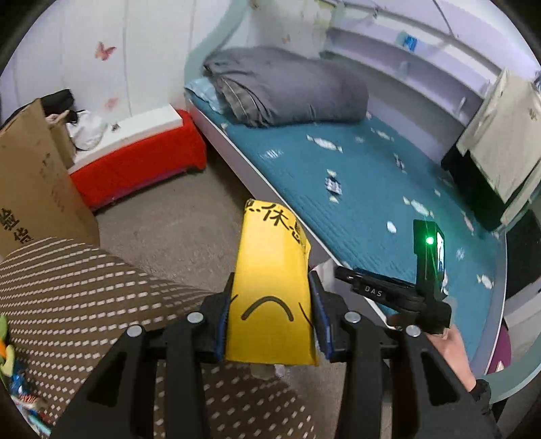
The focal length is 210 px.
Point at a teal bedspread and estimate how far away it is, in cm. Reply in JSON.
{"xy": [372, 189], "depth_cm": 70.6}
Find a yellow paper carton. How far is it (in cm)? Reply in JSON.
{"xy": [271, 280], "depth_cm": 9.5}
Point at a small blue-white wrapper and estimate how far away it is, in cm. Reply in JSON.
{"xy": [333, 185], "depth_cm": 67.6}
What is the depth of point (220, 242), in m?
0.963
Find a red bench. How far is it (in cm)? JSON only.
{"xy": [142, 169], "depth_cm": 92.1}
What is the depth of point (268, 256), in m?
0.103
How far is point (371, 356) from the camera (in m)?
0.055
